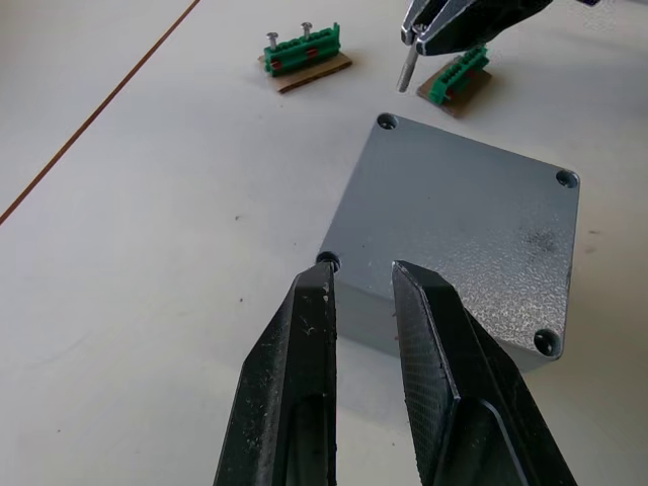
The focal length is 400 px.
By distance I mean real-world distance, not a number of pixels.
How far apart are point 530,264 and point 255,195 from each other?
0.125m

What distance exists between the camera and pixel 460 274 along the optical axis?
122mm

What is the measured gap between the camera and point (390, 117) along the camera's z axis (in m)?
0.151

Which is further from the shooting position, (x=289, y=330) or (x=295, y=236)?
(x=295, y=236)

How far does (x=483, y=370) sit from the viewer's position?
6.2 cm

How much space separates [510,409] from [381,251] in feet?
0.234

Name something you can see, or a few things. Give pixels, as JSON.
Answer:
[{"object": "screw", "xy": [403, 72]}]

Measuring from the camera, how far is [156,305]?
0.553 feet

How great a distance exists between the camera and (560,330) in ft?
0.380

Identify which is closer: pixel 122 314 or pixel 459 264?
pixel 459 264

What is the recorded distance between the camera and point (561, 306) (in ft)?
0.392

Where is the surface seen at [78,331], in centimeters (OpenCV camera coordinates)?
(-10.1, 3.7, 16.2)

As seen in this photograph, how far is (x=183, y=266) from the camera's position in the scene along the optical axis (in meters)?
0.177

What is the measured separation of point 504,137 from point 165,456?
22.4cm

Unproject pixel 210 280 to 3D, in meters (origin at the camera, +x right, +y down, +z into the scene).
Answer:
(-0.050, 0.017, 0.175)

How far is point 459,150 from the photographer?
0.146 meters

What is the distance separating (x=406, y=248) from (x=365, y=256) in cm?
1.4

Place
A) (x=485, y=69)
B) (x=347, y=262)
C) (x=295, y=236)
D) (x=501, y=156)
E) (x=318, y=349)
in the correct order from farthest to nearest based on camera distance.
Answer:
(x=485, y=69), (x=295, y=236), (x=501, y=156), (x=347, y=262), (x=318, y=349)
